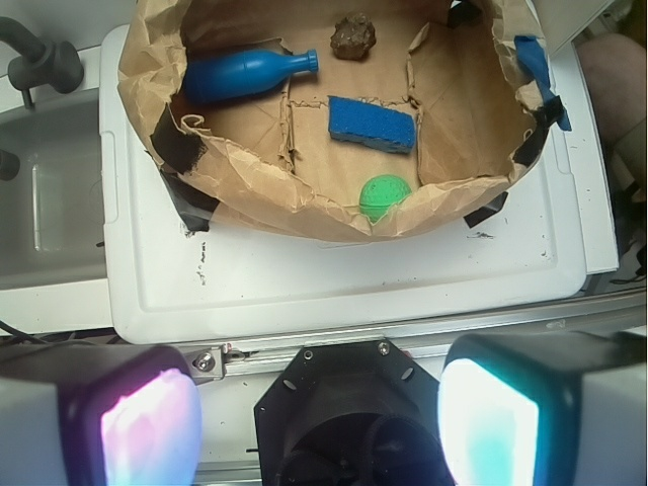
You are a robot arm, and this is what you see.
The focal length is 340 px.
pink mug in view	no
green ball (x, y)	(385, 194)
